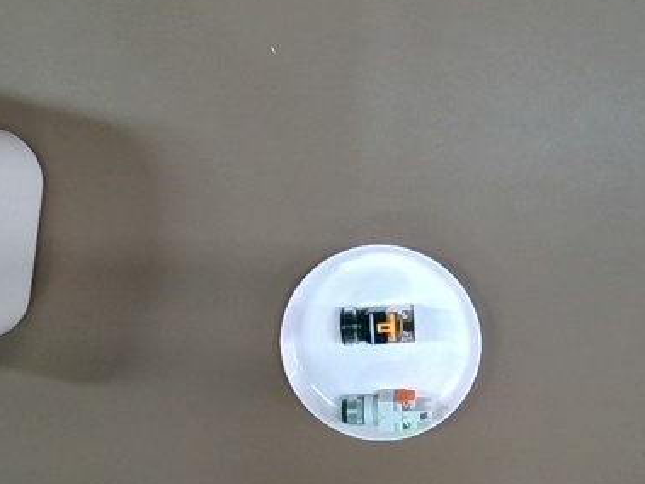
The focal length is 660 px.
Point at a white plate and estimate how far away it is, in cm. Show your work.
Location: (373, 275)
Edges: (281, 343), (480, 343)
Size in the image = 480 - 281 = 199 px
Actual size: about 18.4 cm
Depth = focal length * actual size / size in the image = 660 * 18.4 / 199 = 61.0 cm
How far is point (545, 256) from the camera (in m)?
0.60
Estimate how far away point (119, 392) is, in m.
0.65
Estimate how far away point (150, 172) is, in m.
0.61
